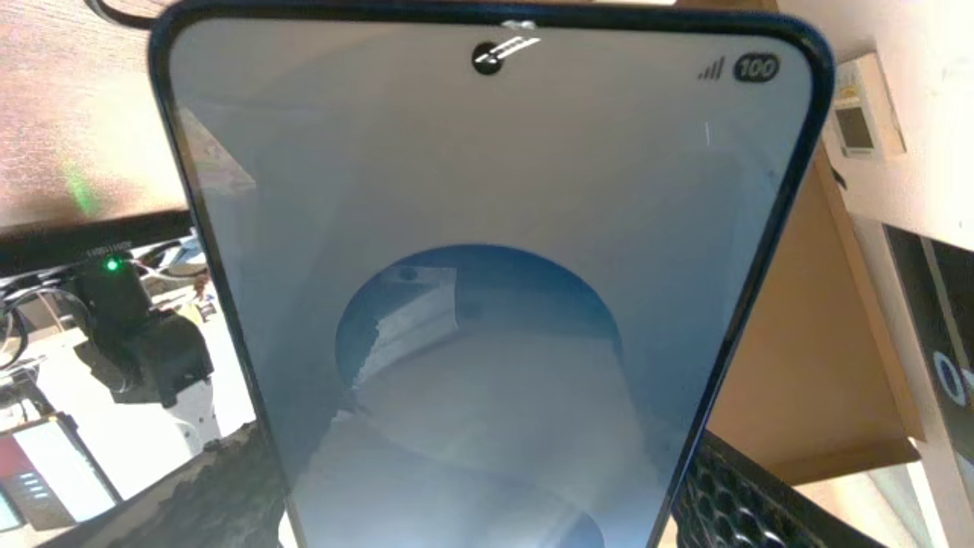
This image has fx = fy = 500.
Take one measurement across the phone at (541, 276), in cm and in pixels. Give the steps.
True size ≈ 7.6 cm
Edge pixels: (212, 272), (760, 279)
Apparent size = √((760 - 212)² + (279 - 272)²) = 548 px
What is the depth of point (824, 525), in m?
0.060
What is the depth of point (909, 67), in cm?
48.4
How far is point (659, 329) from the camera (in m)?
0.072
